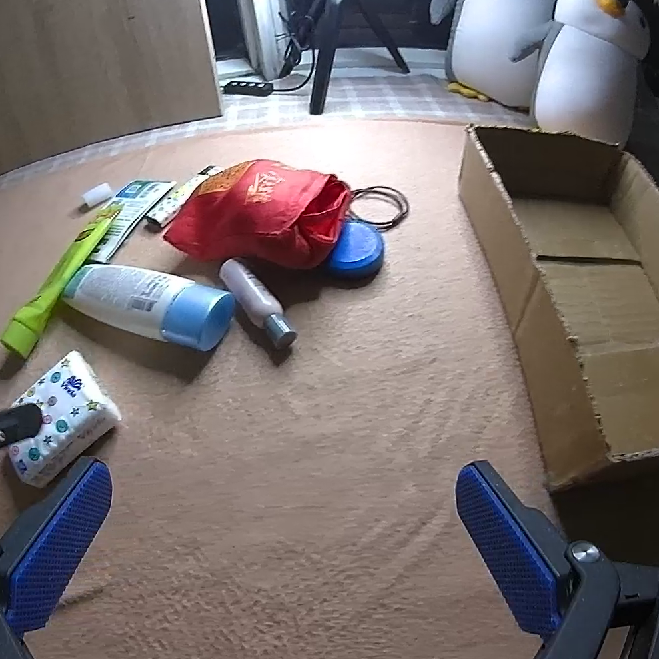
(1) If the green tube were nudged slightly leftward in the image, would it get farther sideways from the blue lid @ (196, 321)?
Solution: yes
(2) Turned upside down by a half turn, would the image show the green tube in its right half?
Solution: yes
(3) To slide the cardboard box @ (604, 399) away from the centre of the photo, which side of it should I push, right or left?
Solution: left
(4) If the blue lid were pulled directly toward the white tissue pack, would it move to the right or left in the image?
Solution: left
